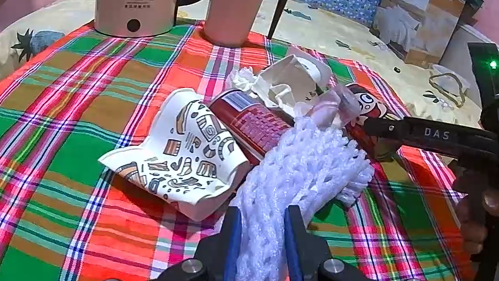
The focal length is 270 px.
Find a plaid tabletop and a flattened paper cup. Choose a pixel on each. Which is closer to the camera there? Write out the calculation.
Plaid tabletop: at (46, 193), depth ≈ 13.6 cm
Flattened paper cup: at (182, 154), depth ≈ 17.5 cm
Comparison: 13.6 < 17.5
Closer: plaid tabletop
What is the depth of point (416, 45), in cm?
117.9
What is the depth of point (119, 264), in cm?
12.5
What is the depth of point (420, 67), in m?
1.277
